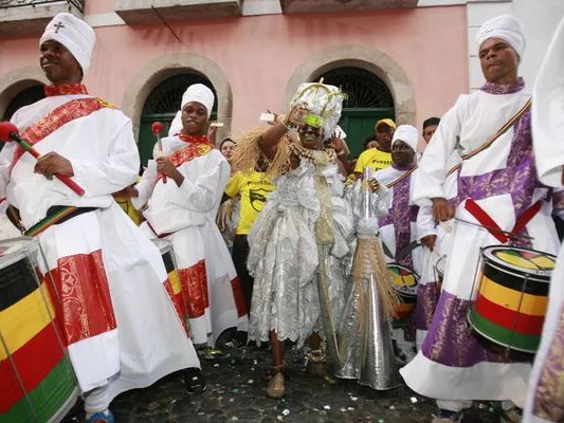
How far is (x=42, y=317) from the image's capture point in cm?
175

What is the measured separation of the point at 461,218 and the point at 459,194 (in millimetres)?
203

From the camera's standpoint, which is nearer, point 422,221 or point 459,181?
point 459,181

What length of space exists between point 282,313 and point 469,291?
1358 mm

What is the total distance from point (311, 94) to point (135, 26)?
7058mm

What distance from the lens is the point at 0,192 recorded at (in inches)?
103

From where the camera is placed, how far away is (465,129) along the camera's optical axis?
2.66 meters

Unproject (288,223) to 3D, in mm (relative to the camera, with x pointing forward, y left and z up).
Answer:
(3272, -52, -99)

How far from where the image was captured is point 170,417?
264 cm

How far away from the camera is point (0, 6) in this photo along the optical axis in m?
8.81

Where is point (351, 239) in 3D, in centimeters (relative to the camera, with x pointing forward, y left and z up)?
(345, -60, -24)

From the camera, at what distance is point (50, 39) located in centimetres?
255

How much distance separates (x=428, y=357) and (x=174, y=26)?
8.37 metres

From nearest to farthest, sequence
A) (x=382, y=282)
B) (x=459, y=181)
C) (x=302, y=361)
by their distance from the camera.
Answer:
(x=459, y=181) < (x=382, y=282) < (x=302, y=361)

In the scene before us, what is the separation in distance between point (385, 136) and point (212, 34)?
481 centimetres

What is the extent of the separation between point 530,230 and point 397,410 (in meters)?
1.51

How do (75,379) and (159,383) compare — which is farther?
(159,383)

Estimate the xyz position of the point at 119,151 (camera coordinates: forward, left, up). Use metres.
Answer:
(2.70, 1.10, 0.40)

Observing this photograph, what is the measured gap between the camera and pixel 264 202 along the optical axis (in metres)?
4.62

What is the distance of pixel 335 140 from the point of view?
12.2 ft

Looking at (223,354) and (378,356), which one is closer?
(378,356)

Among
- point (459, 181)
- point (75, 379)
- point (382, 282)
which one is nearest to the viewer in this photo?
point (75, 379)

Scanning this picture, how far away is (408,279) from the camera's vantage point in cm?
392
